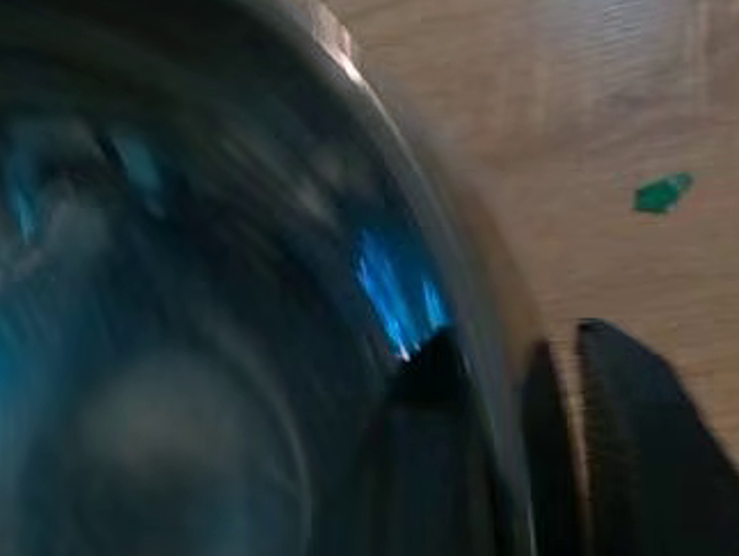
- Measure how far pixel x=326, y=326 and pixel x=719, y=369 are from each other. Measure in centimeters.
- Approximately 7.9 centimeters.
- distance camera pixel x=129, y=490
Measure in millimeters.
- Approximately 141 millimeters.
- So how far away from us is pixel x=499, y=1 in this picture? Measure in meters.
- Approximately 0.269 meters.
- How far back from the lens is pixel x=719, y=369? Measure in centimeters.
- Approximately 16.4 centimeters.
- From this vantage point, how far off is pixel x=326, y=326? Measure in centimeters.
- Approximately 12.6 centimeters.
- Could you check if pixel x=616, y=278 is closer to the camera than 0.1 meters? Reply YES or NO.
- NO.
